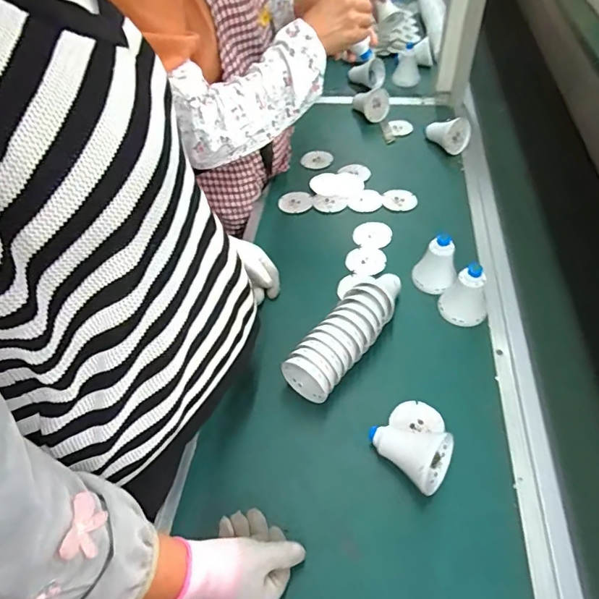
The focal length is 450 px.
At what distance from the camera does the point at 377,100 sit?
96.2cm

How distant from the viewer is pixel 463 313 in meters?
0.633

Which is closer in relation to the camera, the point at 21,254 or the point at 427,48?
the point at 21,254

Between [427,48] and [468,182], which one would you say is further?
[427,48]

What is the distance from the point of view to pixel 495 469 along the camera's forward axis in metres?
0.495

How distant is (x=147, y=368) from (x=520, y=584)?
1.320 feet

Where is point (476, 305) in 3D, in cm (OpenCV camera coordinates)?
(24.8, 0.9, 63.5)

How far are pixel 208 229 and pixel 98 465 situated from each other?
0.225m

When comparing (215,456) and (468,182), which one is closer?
(215,456)

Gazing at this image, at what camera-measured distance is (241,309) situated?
1.571 feet

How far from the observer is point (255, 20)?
637 mm

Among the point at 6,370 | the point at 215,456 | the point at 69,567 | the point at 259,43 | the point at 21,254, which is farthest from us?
the point at 259,43

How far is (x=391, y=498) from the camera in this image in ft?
1.614

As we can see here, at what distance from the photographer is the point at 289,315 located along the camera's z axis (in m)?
0.659

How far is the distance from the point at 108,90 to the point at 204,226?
14.0 centimetres

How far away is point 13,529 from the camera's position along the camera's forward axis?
0.258m

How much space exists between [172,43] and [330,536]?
57.5 cm

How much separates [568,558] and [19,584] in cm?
46.5

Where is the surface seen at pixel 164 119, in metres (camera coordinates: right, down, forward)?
(-0.099, -0.132, 0.331)

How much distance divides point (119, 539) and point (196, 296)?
0.190 m

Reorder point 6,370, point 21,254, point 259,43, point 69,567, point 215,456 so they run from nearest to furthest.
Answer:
1. point 21,254
2. point 69,567
3. point 6,370
4. point 215,456
5. point 259,43

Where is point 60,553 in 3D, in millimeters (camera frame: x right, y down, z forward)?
(-148, 158, 280)

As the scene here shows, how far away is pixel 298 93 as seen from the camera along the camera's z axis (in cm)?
61.7
